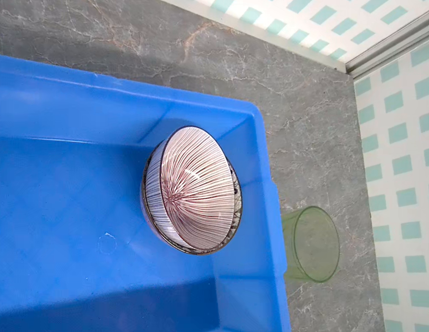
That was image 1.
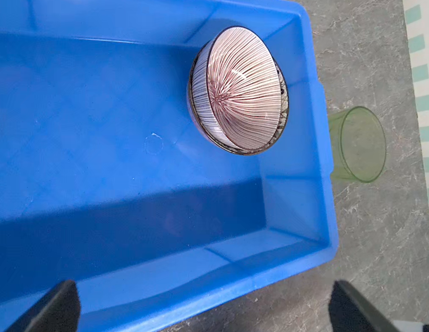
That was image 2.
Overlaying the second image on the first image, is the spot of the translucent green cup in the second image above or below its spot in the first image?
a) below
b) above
b
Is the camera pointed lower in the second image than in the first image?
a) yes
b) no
a
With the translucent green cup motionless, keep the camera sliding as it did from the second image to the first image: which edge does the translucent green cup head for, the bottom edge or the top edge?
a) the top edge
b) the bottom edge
b
